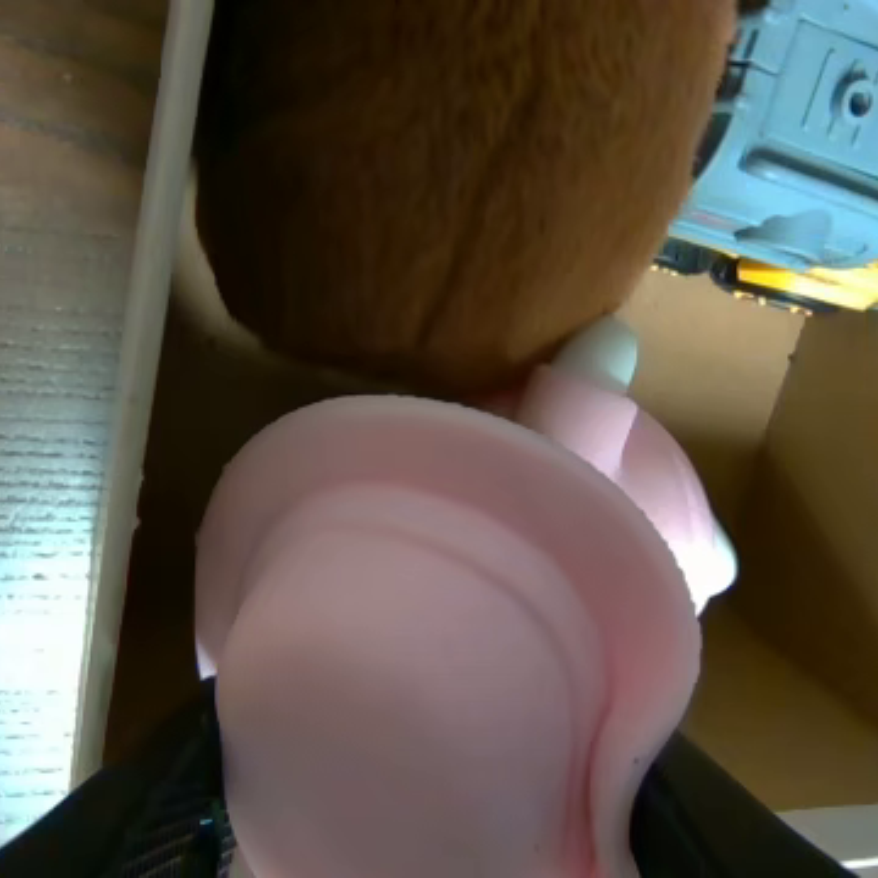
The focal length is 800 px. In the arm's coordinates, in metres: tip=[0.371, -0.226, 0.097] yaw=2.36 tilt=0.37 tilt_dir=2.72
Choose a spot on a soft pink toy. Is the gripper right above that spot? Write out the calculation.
Soft pink toy: at (447, 623)
Spot straight below the gripper: (390, 719)
Gap right in the picture ≈ 0.001 m
Gap up in the picture ≈ 0.021 m
Picture right, in the arm's axes = (cos(yaw), sin(yaw)) = (cos(2.36), sin(2.36)) = (-0.710, 0.704)
Picture up, in the arm's axes = (-sin(yaw), cos(yaw)) = (-0.704, -0.710)
Move = gap right · picture right + gap up · picture up = 0.001 · (-0.710, 0.704) + 0.021 · (-0.704, -0.710) = (-0.015, -0.014) m
Target = tip + move = (0.371, -0.226) + (-0.015, -0.014) = (0.356, -0.240) m
Distance to move = √((-0.015)² + (-0.014)²) = 0.021 m
Lined up (within 0.02 m)? 0.021 ≥ 0.02, so no
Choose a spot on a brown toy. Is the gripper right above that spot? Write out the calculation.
Brown toy: at (447, 145)
Spot straight below the gripper: (390, 719)
Gap right in the picture ≈ 0.016 m
Gap up in the picture ≈ 0.065 m
Picture right, in the arm's axes = (cos(yaw), sin(yaw)) = (cos(2.36), sin(2.36)) = (-0.710, 0.704)
Picture up, in the arm's axes = (-sin(yaw), cos(yaw)) = (-0.704, -0.710)
Move = gap right · picture right + gap up · picture up = 0.016 · (-0.710, 0.704) + 0.065 · (-0.704, -0.710) = (-0.057, -0.035) m
Target = tip + move = (0.371, -0.226) + (-0.057, -0.035) = (0.314, -0.261) m
Distance to move = √((-0.057)² + (-0.035)²) = 0.067 m
Lined up (within 0.02 m)? 0.067 ≥ 0.02, so no
